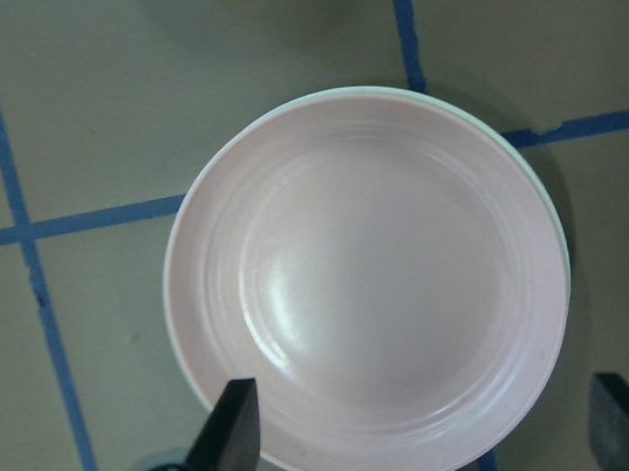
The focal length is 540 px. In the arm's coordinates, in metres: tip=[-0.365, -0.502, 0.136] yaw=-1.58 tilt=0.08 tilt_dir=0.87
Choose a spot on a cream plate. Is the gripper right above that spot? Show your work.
Cream plate: pixel (368, 253)
Spot straight below the gripper: (419, 283)
Offset right in the picture ~ -0.028 m
Offset up in the picture ~ 0.017 m
Picture right, in the arm's axes = (cos(yaw), sin(yaw)) = (cos(-1.58), sin(-1.58)) = (-0.009, -1.000)
Picture up, in the arm's axes = (-sin(yaw), cos(yaw)) = (1.000, -0.009)
Move = offset right * picture right + offset up * picture up = -0.028 * (-0.009, -1.000) + 0.017 * (1.000, -0.009) = (0.017, 0.028) m
New position = tip + move = (-0.365, -0.502) + (0.017, 0.028) = (-0.348, -0.474) m
Distance to move = sqrt(0.017**2 + 0.028**2) = 0.033 m
Lined up (within 0.02 m)? 0.033 >= 0.02, so no
